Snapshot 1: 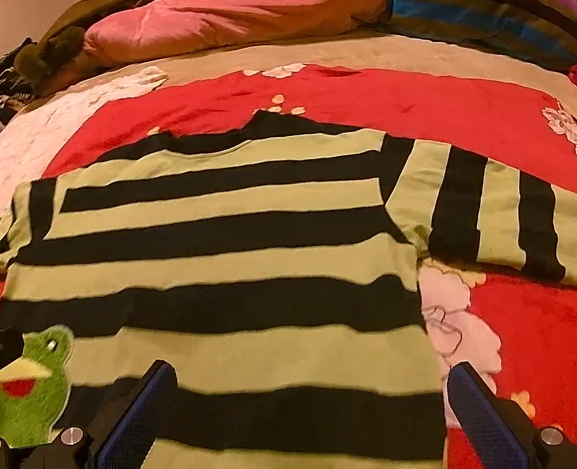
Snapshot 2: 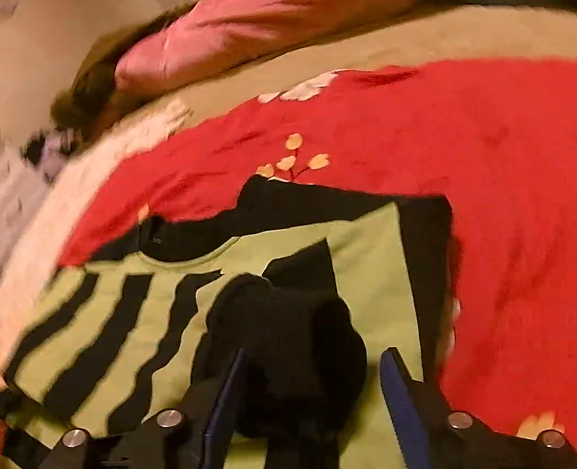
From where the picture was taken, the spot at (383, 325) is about 0.147 m away.
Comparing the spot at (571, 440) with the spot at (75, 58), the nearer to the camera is the spot at (571, 440).
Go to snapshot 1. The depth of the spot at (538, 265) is 0.215 m.
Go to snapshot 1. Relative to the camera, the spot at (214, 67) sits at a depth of 0.644 m.
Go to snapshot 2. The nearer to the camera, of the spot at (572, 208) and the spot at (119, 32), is the spot at (572, 208).
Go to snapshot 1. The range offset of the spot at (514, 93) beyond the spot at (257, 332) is 0.227 m.
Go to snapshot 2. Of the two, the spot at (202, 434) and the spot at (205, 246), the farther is the spot at (205, 246).
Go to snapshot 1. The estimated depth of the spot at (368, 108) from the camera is 0.417 m.
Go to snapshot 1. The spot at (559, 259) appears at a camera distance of 0.220 m.
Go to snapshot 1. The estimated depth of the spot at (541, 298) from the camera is 0.204 m.
